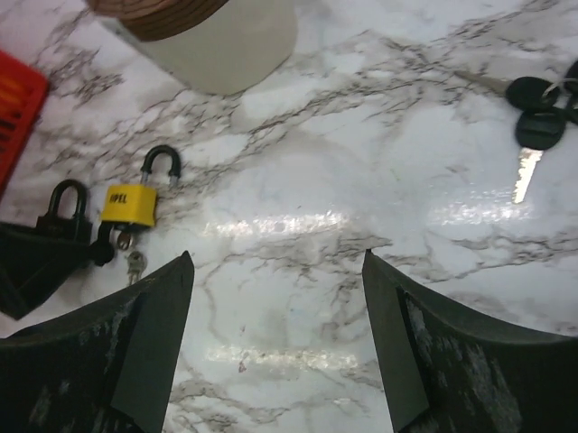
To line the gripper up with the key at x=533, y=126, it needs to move 0.161 metres to the right.
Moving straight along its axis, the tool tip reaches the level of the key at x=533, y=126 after 0.106 metres.
